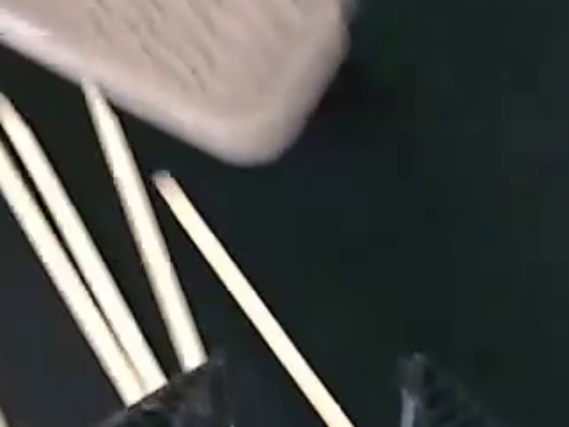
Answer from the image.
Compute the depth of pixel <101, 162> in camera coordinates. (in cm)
23.7 cm, roughly.
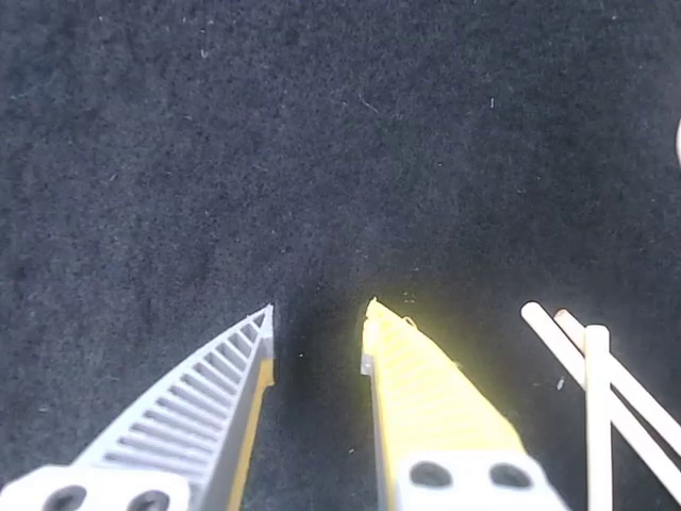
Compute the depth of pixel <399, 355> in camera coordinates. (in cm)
10.6 cm, roughly.
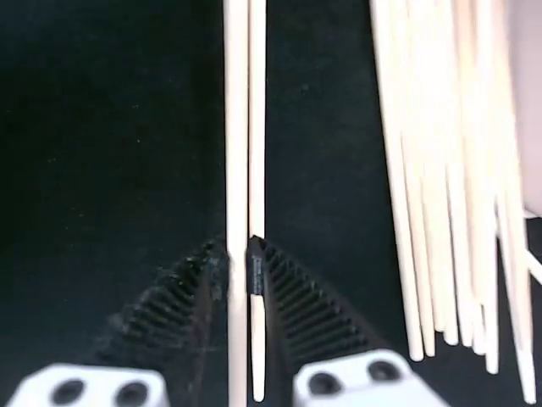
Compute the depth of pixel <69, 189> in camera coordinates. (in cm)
14.1 cm, roughly.
